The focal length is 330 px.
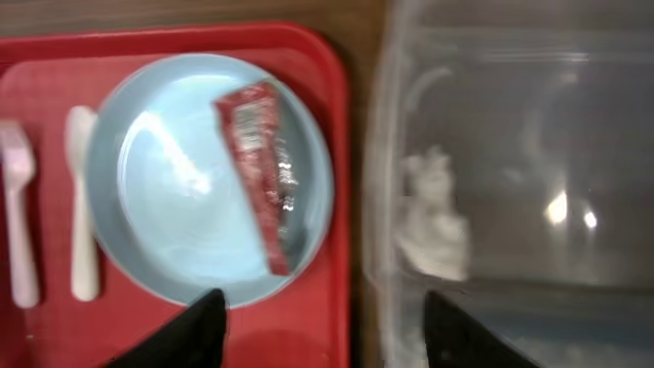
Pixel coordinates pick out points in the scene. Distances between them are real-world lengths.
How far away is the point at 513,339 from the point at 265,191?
0.675 ft

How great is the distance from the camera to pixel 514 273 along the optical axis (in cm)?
23.4

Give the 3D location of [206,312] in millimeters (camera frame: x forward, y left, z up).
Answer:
(78, 28, -31)

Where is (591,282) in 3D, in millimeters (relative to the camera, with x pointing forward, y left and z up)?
(231, -188, -70)

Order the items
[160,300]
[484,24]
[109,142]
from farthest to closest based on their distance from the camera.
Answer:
1. [160,300]
2. [109,142]
3. [484,24]

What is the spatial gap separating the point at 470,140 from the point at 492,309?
12.1 cm

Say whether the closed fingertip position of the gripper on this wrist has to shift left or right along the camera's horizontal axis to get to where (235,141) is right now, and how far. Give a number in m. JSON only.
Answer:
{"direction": "left", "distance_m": 0.062}

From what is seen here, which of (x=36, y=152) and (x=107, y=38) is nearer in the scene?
(x=107, y=38)

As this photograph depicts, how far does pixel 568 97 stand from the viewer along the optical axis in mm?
224

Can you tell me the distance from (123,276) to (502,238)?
296mm

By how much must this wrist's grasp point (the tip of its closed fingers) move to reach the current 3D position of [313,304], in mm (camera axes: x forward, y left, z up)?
(164, 8, -60)

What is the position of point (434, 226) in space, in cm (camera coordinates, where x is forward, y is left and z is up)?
(23.5, -7.9, -3.1)

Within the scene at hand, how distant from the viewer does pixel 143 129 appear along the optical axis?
0.251m

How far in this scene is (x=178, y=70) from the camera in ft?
0.772

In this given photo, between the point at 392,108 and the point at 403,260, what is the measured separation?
0.108 metres

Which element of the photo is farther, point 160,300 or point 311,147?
point 160,300

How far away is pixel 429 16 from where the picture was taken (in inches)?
9.02

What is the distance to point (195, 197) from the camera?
254 mm

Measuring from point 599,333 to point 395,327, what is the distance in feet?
0.464

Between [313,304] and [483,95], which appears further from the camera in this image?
[313,304]

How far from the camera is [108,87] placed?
25.5 cm

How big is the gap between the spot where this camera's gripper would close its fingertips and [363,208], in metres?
0.152

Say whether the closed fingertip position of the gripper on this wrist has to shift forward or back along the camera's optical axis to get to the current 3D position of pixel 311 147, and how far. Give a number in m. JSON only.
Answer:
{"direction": "forward", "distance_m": 0.139}

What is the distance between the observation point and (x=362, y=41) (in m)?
0.234

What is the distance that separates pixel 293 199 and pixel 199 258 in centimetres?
9.2

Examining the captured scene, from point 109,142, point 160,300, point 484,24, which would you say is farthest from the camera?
point 160,300

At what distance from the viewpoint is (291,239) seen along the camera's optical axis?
9.42 inches
